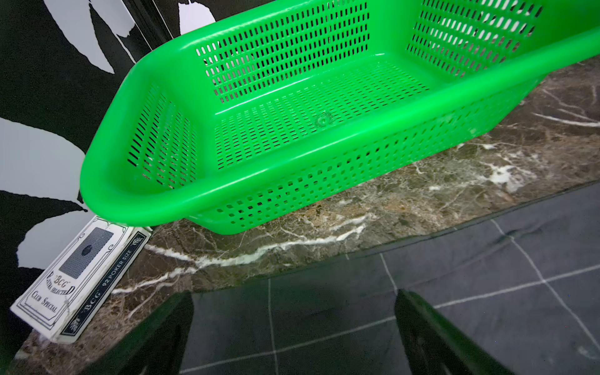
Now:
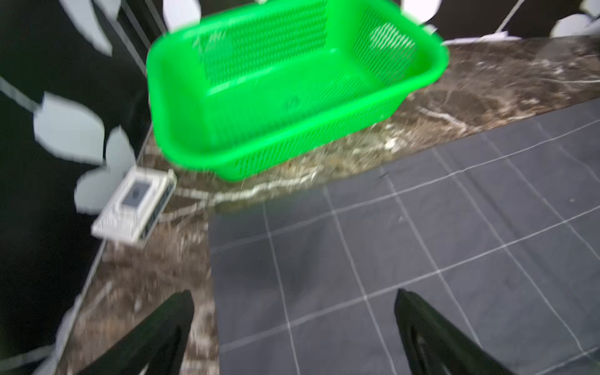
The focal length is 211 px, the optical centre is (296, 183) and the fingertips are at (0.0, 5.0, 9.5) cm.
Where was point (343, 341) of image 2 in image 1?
out of view
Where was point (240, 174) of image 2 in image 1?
[234, 225]
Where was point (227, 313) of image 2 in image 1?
out of view
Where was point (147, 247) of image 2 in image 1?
[77, 348]
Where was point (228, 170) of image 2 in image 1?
[213, 219]
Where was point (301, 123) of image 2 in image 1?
[328, 139]
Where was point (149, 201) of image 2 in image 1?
[98, 266]
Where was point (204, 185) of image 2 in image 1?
[187, 240]
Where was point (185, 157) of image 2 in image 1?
[113, 206]
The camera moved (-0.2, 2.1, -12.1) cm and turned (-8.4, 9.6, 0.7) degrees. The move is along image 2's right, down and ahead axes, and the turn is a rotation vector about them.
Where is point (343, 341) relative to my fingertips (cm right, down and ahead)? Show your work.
In image 1: out of view, so can't triangulate
Estimated depth ~ 21.1 cm
Right of the camera ~ 4.7 cm
Down from the camera ~ 14.9 cm
From the fingertips = (right, down, depth) - fingertips = (4.7, 14.9, 21.1) - (0.0, 5.0, 9.5) = (4.7, 9.9, 11.6) cm
If I closed now, would that point be between the fingertips? no
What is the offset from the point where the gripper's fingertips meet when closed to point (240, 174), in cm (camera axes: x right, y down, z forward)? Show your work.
In image 1: (234, 225)
Lens distortion: small
Corrected for the turn = (234, 225) rotated by (8.4, -9.6, -0.7) degrees = (195, 196)
Shift in x = 195 - 240 = -45 px
Pixels from centre = 195 - 296 = -101 px
Depth = (focal length * move right - pixels from centre * move ahead) / shift = (211 * (-0.2) - (-101) * (-12.1)) / (-45) = (-42.2 - 1222.1) / (-45) = -1264.3 / (-45) = 28.1 cm
Right of the camera = (x - centre x) * depth / focal length = (240 - 296) * 28.1 / 211 = -7.5 cm
Down from the camera = (y - centre y) * depth / focal length = (174 - 183) * 28.1 / 211 = -1.2 cm
From the fingertips = (right, down, depth) - fingertips = (-7.5, -1.2, 28.1) - (0.0, 5.0, 9.5) = (-7.5, -6.2, 18.6) cm
If I closed now, would that point be between the fingertips? no
